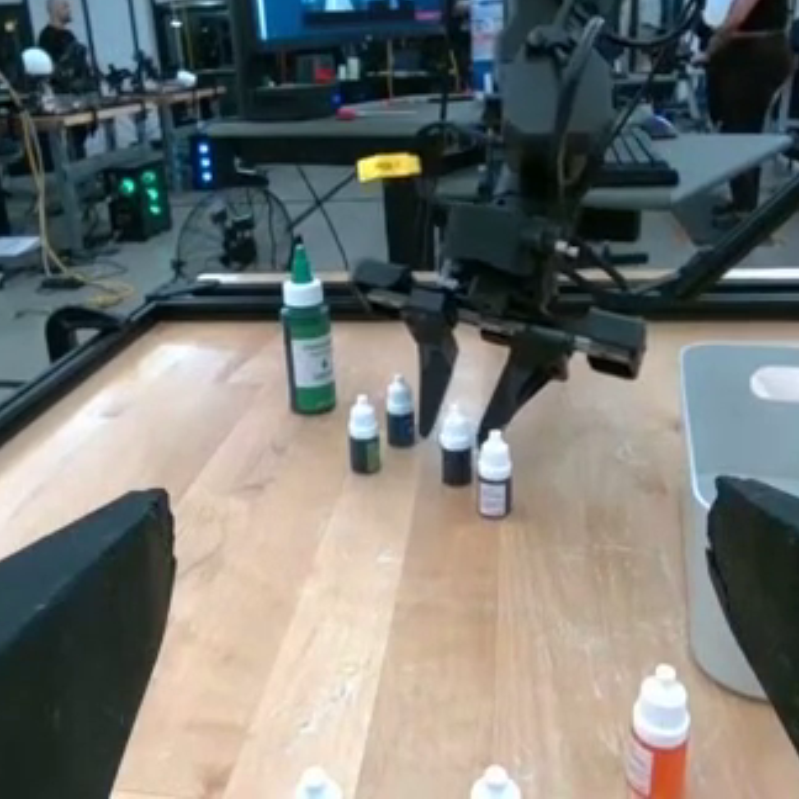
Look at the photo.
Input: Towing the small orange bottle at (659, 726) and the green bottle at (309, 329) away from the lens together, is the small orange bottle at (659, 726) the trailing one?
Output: yes
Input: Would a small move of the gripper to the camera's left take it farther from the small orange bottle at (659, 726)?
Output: yes
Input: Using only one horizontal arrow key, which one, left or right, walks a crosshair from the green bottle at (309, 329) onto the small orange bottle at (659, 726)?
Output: right
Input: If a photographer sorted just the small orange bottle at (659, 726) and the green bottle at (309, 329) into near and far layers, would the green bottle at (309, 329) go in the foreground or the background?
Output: the background
